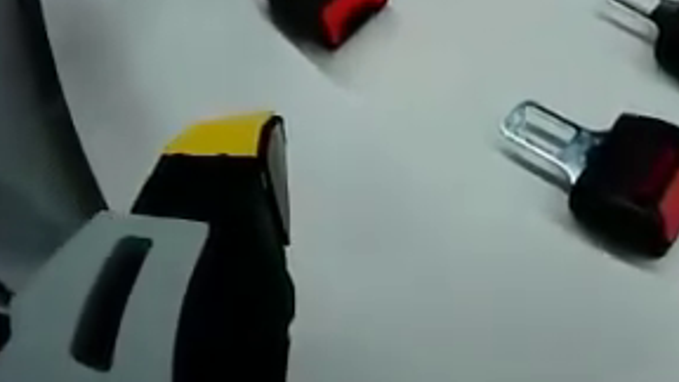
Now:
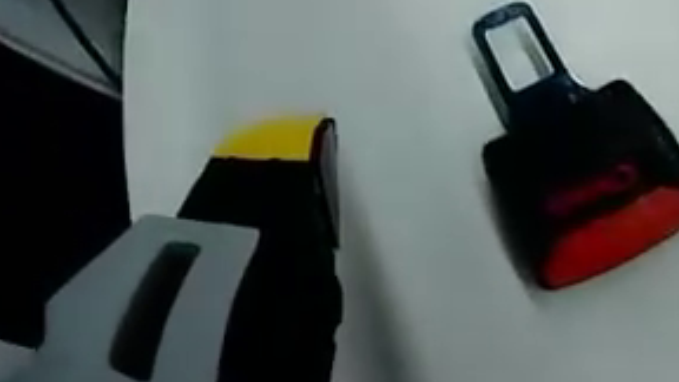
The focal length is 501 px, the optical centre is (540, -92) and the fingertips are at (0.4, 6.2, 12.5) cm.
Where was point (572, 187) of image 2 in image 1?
[646, 176]
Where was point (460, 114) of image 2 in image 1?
[513, 193]
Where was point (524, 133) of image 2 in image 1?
[594, 162]
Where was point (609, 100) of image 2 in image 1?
[626, 124]
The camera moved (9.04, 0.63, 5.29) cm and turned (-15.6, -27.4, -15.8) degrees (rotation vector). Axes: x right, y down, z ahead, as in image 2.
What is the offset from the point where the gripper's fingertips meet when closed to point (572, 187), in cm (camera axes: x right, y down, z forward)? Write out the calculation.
Same point in image 1: (646, 176)
Lens distortion: significant, but it mostly cancels in the depth
Without the rotation = (646, 176) rotated by (15.6, 27.4, 15.8) degrees = (840, 107)
Shift in x = 840 − 572 = 268 px
Pixels from centre = 840 − 540 = 300 px
Depth = (focal length × move right − pixels from centre × move ahead) ÷ shift = (501 × 9.04 − 300 × 5.29) ÷ 268 = (4529.04 − 1587) ÷ 268 = 2942.04 ÷ 268 = 11.0 cm
Right of the camera ≈ 0.8 cm
Down from the camera ≈ 6.9 cm
Offset = (right, down, depth) − fingertips = (0.8, 6.9, 11.0) − (0.4, 6.2, 12.5) = (0.4, 0.7, -1.5) cm
Between the fingers? yes
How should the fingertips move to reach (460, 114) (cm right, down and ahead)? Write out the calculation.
Same point in image 1: (513, 193)
Lens distortion: significant, but it mostly cancels in the depth
Without the rotation = (513, 193) rotated by (15.6, 27.4, 15.8) degrees = (695, 59)
Shift in x = 695 − 460 = 235 px
Pixels from centre = 695 − 540 = 155 px
Depth = (focal length × move right − pixels from centre × move ahead) ÷ shift = (501 × 9.04 − 155 × 5.29) ÷ 235 = (4529.04 − 819.95) ÷ 235 = 3709.09 ÷ 235 = 15.8 cm
Right of the camera ≈ -2.7 cm
Down from the camera ≈ 7.0 cm
Offset = (right, down, depth) − fingertips = (-2.7, 7.0, 15.8) − (0.4, 6.2, 12.5) = (-3.1, 0.8, 3.3) cm
Between the fingers? no
